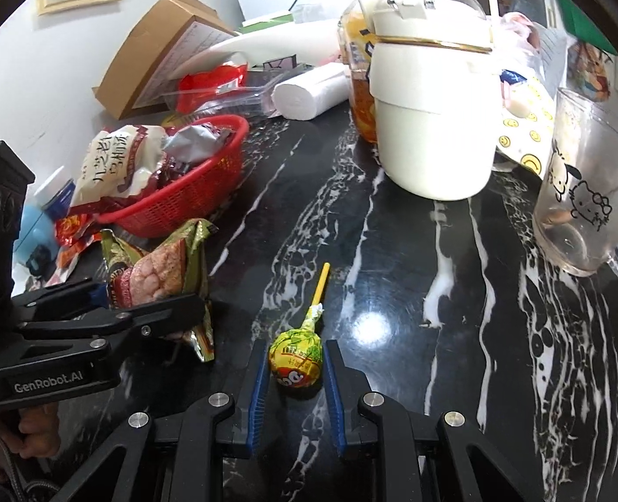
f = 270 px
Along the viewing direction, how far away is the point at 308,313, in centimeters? It's about 13.8 centimeters away.
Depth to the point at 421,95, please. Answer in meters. Its depth is about 0.132 meters.
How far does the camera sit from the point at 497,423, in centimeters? Around 8.5 centimeters.
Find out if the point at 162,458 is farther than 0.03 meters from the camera Yes.
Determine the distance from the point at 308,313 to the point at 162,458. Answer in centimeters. I'd say 9.9 centimeters.
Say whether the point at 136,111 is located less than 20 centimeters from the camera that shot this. No.
